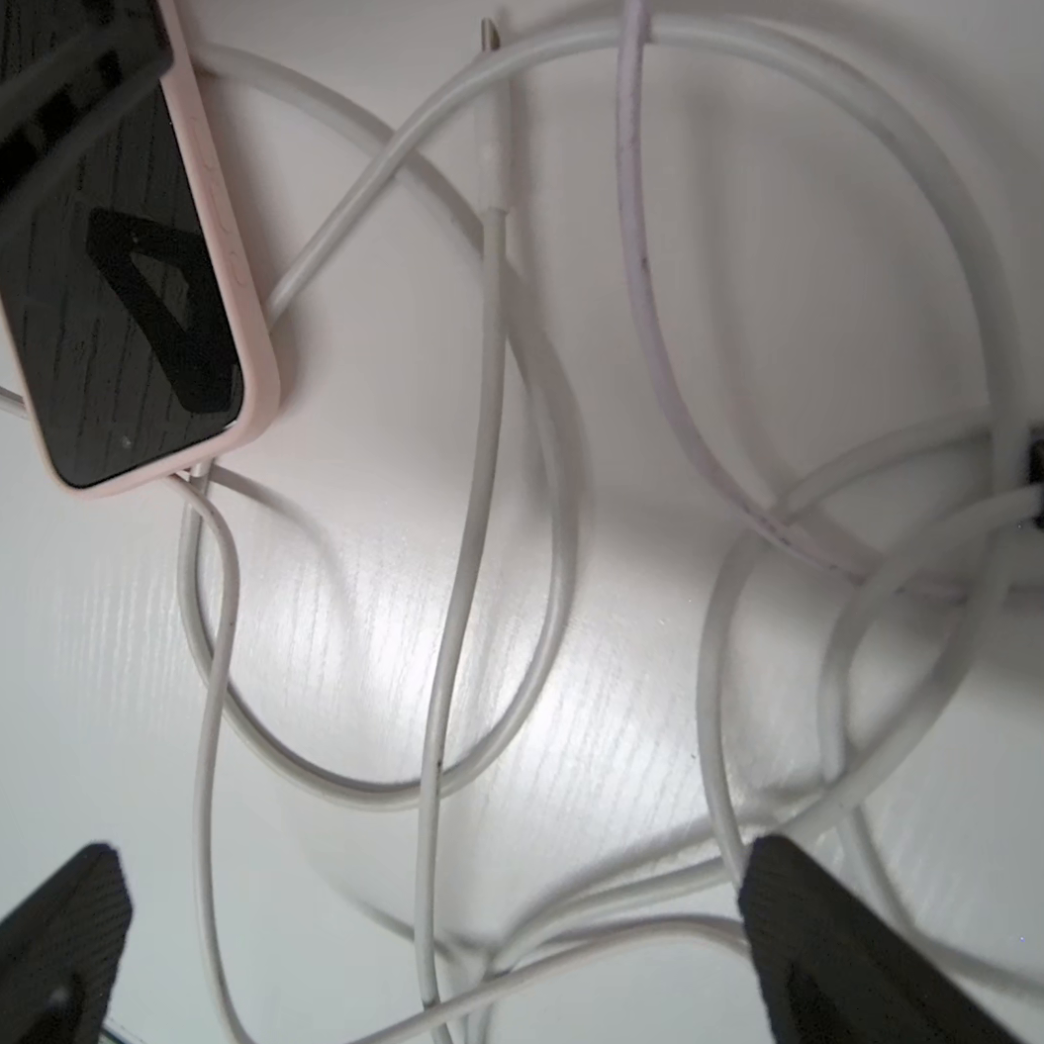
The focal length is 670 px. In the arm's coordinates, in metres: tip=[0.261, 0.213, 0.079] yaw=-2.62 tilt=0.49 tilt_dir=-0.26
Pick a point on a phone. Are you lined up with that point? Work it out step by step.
Phone: pixel (125, 281)
Spot straight below the gripper: (550, 696)
Gap right in the picture ≈ -0.110 m
Gap up in the picture ≈ 0.093 m
Picture right, in the arm's axes = (cos(yaw), sin(yaw)) = (cos(-2.62), sin(-2.62)) = (-0.867, -0.498)
Picture up, in the arm's axes = (-sin(yaw), cos(yaw)) = (0.498, -0.867)
Move = gap right × picture right + gap up × picture up = -0.110 × (-0.867, -0.498) + 0.093 × (0.498, -0.867) = (0.142, -0.026) m
Goal = tip + move = (0.261, 0.213) + (0.142, -0.026) = (0.403, 0.187) m
Distance to move = √(0.142² + (-0.026)²) = 0.144 m
Lined up (within 0.02 m)? 0.144 ≥ 0.02, so no
